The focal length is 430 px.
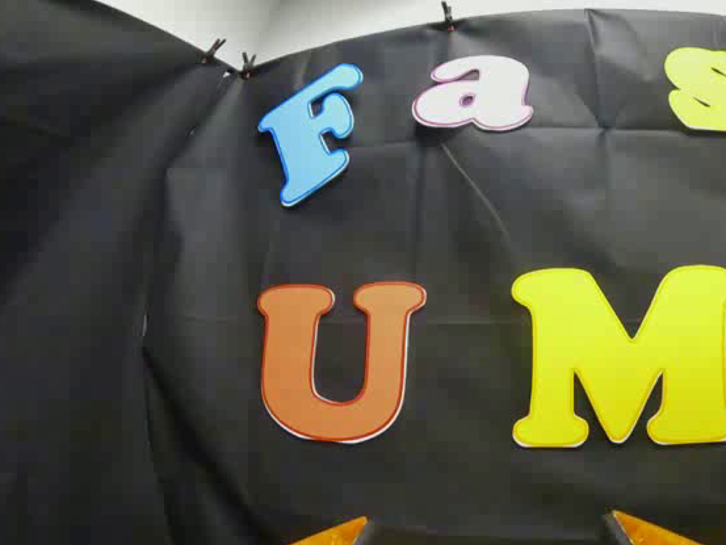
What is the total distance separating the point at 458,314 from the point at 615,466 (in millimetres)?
349

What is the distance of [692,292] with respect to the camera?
0.47 meters

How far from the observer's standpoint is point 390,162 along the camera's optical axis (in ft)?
2.41

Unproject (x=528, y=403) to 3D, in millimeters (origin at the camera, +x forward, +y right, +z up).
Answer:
(528, 227, -210)

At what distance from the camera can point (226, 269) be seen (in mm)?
785

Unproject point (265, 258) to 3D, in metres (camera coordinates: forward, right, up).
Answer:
(0.770, -0.183, 0.033)

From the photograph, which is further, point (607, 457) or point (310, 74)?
point (310, 74)

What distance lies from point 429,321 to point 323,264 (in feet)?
0.72

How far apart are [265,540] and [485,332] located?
1.969ft

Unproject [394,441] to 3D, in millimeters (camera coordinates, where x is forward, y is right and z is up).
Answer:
(583, 35, -285)

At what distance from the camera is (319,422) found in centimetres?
64.3

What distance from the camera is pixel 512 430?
1.719 ft

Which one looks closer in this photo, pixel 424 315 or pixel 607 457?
pixel 607 457

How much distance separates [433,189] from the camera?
2.271 ft

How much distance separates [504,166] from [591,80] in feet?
0.94

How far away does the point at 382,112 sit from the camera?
769mm

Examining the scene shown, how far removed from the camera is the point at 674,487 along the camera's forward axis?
15.88 inches

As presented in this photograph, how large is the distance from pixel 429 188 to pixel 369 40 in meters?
0.48

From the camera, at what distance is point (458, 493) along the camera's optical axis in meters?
0.52

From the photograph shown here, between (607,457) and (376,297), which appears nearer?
(607,457)

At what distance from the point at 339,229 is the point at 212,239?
278mm
